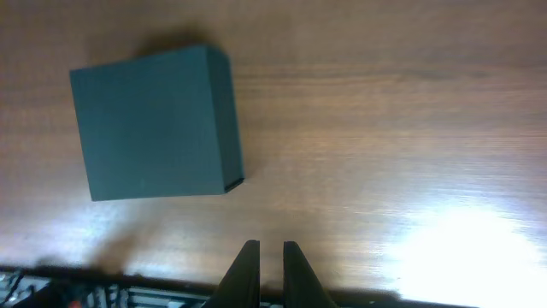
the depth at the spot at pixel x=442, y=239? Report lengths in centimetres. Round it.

The depth is 38 centimetres.

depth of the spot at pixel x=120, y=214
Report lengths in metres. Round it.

The camera is 0.48 metres from the spot at pixel x=120, y=214.

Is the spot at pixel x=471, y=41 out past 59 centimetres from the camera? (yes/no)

No

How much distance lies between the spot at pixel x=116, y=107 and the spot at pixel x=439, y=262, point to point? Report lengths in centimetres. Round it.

About 49 centimetres, straight-line.

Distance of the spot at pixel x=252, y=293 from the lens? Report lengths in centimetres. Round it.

7 centimetres from the camera.

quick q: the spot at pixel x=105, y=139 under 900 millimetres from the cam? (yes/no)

Yes

